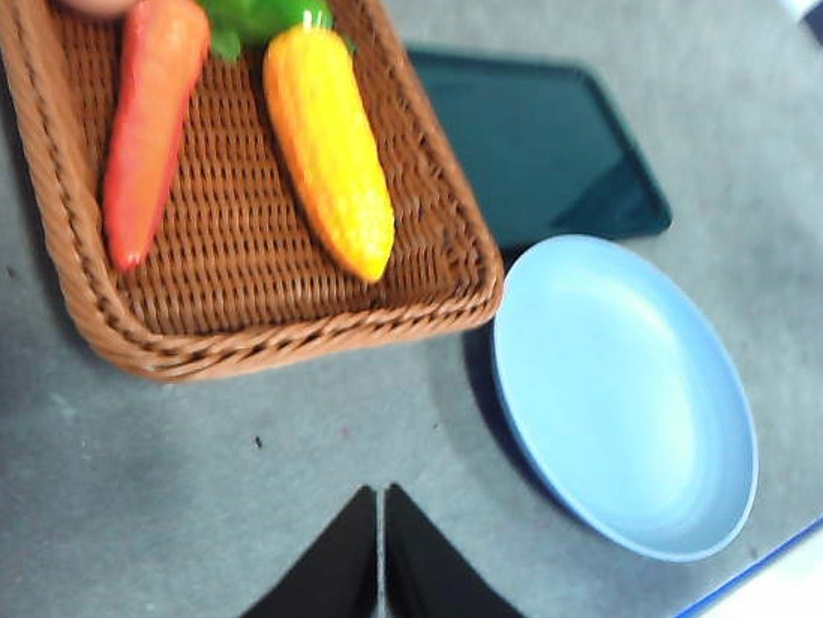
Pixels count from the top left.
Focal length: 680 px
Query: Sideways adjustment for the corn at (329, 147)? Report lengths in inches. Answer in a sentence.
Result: The side offset from the fingertips to the corn at (329, 147) works out to 1.1 inches to the left.
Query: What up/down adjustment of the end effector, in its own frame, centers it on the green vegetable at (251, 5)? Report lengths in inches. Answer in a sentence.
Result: The up/down offset of the green vegetable at (251, 5) from the tool axis, in the gripper's frame, is 4.3 inches up.
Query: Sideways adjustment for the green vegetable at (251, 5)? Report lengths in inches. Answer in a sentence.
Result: The side offset from the fingertips to the green vegetable at (251, 5) works out to 2.7 inches to the left.
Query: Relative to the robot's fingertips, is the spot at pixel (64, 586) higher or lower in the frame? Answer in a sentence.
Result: In the frame, the spot at pixel (64, 586) appears lower than the robot's fingertips.
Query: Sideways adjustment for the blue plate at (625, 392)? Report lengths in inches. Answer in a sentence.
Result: The side offset from the fingertips to the blue plate at (625, 392) works out to 6.1 inches to the right.
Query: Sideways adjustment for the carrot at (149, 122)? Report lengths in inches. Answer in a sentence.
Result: The side offset from the fingertips to the carrot at (149, 122) works out to 4.0 inches to the left.
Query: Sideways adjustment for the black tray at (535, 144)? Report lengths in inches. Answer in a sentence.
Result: The side offset from the fingertips to the black tray at (535, 144) works out to 4.4 inches to the right.
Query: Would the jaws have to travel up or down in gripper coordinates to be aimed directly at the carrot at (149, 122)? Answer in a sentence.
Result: For pointing at the carrot at (149, 122), the required vertical shift in the end effector's frame is up.
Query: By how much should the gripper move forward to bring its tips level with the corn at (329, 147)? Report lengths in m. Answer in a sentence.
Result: Projected onto the approach axis, the distance from the fingertips to the corn at (329, 147) comes to 0.239 meters.
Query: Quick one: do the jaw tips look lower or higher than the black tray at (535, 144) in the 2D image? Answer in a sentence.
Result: In the 2D image, the jaw tips appear lower than the black tray at (535, 144).
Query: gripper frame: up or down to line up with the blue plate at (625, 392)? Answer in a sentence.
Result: For pointing at the blue plate at (625, 392), the required vertical shift in gripper coordinates is down.
